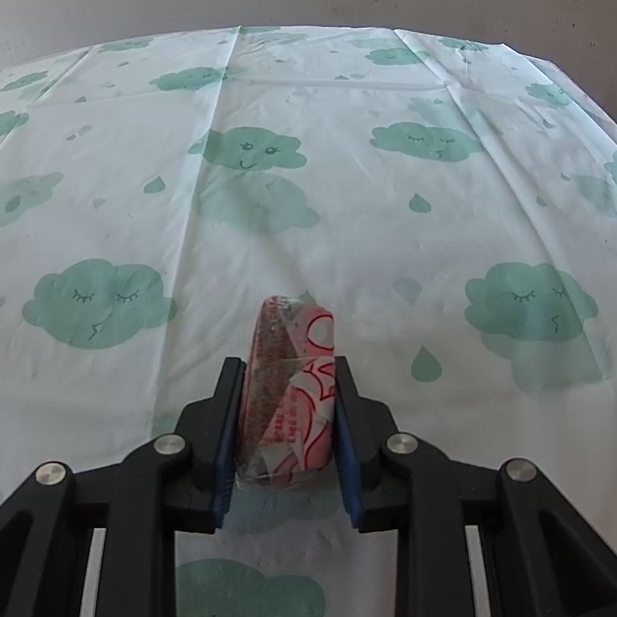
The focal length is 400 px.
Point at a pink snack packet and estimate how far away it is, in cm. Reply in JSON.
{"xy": [287, 408], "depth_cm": 9.1}
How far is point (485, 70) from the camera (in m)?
0.317
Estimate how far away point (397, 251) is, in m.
0.167
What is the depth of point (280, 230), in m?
0.176
